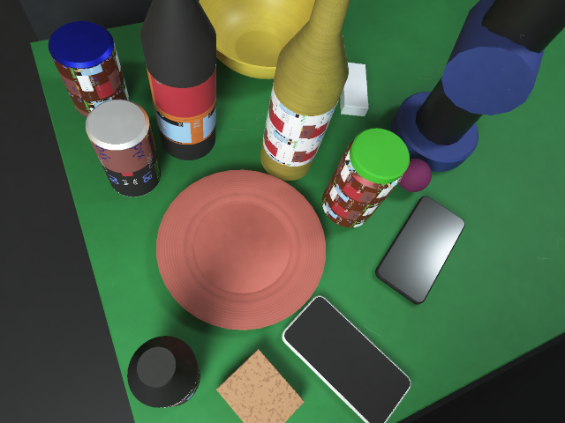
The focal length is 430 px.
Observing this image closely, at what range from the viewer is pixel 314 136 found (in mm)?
509

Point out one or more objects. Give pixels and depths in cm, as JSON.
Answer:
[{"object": "box", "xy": [355, 92], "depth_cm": 65.8}, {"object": "can", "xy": [124, 146], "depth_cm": 45.3}, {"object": "phone", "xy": [347, 360], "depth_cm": 50.6}, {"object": "jar", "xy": [365, 176], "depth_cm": 46.7}]

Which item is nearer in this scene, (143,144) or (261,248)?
(143,144)

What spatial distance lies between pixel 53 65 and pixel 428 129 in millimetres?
549

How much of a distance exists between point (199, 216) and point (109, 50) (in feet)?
0.74

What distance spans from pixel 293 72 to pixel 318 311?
0.919ft

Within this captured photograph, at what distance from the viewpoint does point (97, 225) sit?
0.54 meters

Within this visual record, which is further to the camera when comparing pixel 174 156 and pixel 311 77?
pixel 174 156

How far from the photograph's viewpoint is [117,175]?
50.4 centimetres

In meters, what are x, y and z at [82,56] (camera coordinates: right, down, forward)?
(-0.235, -0.182, 0.504)

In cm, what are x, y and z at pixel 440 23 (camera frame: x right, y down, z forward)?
(28.9, -34.4, 78.3)

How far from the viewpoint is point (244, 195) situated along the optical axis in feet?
1.89

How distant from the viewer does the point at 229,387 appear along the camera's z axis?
18.26 inches

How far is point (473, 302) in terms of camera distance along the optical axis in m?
0.57

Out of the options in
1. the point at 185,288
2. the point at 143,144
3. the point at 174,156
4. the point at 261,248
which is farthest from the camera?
the point at 174,156

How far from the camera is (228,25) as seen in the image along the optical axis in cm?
68.7

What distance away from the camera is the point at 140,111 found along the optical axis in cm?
47.1

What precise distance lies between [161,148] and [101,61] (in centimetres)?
13.3
